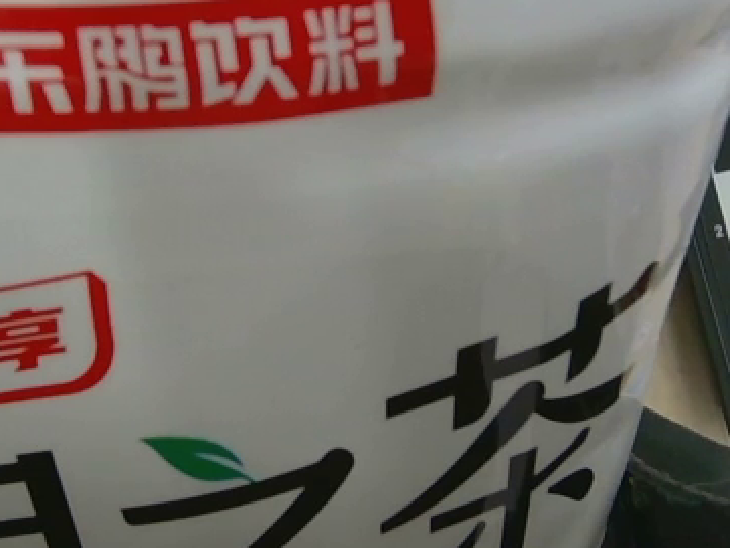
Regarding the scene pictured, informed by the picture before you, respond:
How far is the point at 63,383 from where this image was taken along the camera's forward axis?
0.159ft

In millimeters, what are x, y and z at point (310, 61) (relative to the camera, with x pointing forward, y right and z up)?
(42, -3, 11)

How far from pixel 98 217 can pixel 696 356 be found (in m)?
0.266

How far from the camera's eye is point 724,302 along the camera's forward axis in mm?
259

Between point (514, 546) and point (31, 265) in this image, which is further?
point (514, 546)

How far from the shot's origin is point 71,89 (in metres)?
0.040

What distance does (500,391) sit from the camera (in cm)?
5.7

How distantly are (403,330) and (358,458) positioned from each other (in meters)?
0.010

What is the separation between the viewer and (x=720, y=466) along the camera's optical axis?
0.081 metres

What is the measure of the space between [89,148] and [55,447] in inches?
0.84

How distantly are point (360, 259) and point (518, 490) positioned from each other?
0.087ft

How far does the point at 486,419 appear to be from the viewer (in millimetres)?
58

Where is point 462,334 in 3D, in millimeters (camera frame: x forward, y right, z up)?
(53, 6, -4)

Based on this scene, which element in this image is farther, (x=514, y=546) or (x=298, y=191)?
(x=514, y=546)

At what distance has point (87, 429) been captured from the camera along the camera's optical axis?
0.051 meters

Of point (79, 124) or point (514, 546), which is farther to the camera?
point (514, 546)

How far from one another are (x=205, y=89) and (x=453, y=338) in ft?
0.076

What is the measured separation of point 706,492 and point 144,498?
0.047 meters

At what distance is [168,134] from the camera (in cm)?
4.2

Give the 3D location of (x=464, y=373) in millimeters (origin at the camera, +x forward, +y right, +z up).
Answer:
(55, 7, -7)

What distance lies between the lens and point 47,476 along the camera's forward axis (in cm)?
5.3
